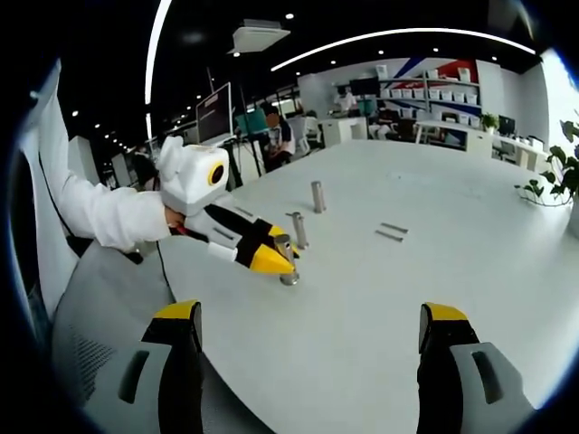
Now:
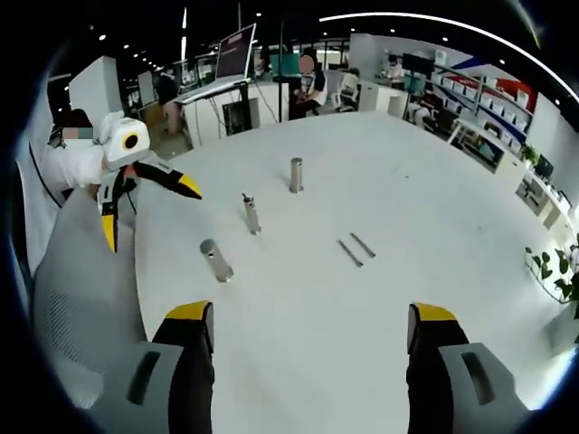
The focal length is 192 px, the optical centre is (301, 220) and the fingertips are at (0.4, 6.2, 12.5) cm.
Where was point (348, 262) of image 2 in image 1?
[390, 241]
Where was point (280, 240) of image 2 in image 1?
[328, 246]
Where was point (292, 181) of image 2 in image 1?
[316, 203]
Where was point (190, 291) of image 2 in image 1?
[259, 304]
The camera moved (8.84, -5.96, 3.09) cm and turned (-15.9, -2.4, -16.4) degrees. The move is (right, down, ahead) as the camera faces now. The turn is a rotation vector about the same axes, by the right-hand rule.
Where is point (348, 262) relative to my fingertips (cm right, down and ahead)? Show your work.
In image 1: (390, 241)
Lens distortion: too large to triangulate
Depth by eye: about 25.2 cm
Right of the camera: about 6.4 cm
Down from the camera: about 5.7 cm
From the fingertips = (right, down, depth) - fingertips = (6.4, 5.7, 25.2) - (0.4, 6.2, 12.5) = (6.0, -0.5, 12.7) cm
Between the fingers? no
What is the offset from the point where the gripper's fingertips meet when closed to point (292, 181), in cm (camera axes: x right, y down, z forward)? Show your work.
In image 1: (316, 203)
Lens distortion: small
Corrected for the turn = (316, 203) rotated by (15.9, 2.4, 16.4) degrees = (338, 154)
Disparity in x = 338 - 292 = 46 px
Pixels from centre = 338 - 301 = 37 px
Depth = (focal length * move right - pixels from centre * move ahead) / disparity = (192 * 8.84 - 37 * 3.09) / 46 = (1697.28 - 114.33) / 46 = 1582.95 / 46 = 34.4 cm
Right of the camera: about -1.6 cm
Down from the camera: about -7.2 cm
From the fingertips = (right, down, depth) - fingertips = (-1.6, -7.2, 34.4) - (0.4, 6.2, 12.5) = (-2.0, -13.4, 21.9) cm
Between the fingers? no
